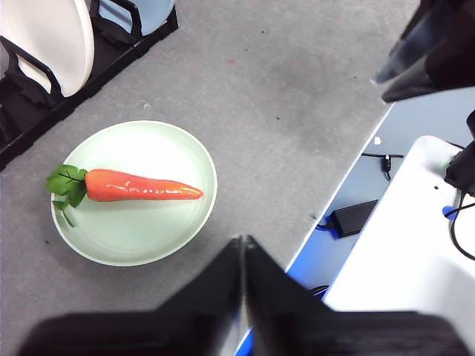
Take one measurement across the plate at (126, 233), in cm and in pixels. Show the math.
Actual size ≈ 19.0 cm
Opposite edges: (113, 264), (158, 121)
Apparent size = √((158 − 113)² + (264 − 121)²) = 150 px
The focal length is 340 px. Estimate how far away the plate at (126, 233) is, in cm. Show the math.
Distance from the camera = focal length × actual size ÷ apparent size = 340 × 19.0 ÷ 150 = 43.1 cm
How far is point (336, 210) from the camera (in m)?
1.216
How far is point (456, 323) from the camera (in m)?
0.379
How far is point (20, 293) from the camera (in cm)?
38.6
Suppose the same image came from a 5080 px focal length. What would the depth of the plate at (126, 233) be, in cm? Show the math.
Distance from the camera = focal length × actual size ÷ apparent size = 5080 × 19.0 ÷ 150 = 643.5 cm
